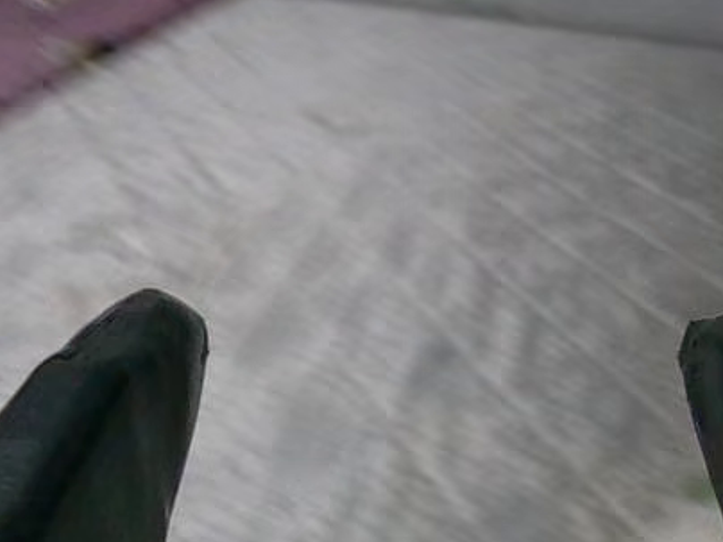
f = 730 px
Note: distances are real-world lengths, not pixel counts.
- Distance, the point at 276,487 to the point at 167,249?
- About 313 mm.
- Find the distance between the point at 598,356 and the point at 620,440.
- ~91 mm
- From where the camera is, is the point at 607,353 the more distant one compared to the point at 425,539? True or false?
- true
- Could you tell me how far apart the point at 425,539 and the point at 630,315 really are?
- Around 303 mm.
- Pick the farther one: the point at 167,249 or the point at 276,487.
- Probably the point at 167,249.
- How far off is the point at 598,356 from whoever took this picture?
- I'd estimate 592 mm.
